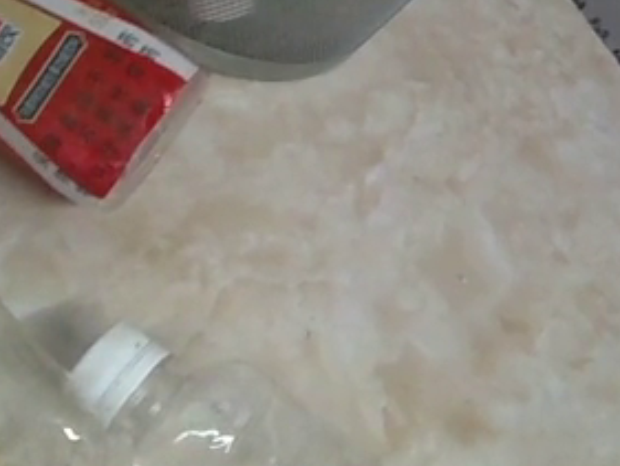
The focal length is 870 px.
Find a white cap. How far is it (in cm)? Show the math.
Pixel: (122, 358)
Edges: (83, 403), (145, 334)
Apparent span = √((145 - 83)² + (403 - 334)²) = 93 px
Actual span ≈ 2.8 cm
Depth = focal length × actual span / apparent span = 870 × 2.8 / 93 = 26.2 cm
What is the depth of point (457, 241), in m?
0.457
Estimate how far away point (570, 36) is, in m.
0.650
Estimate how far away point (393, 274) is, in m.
0.419
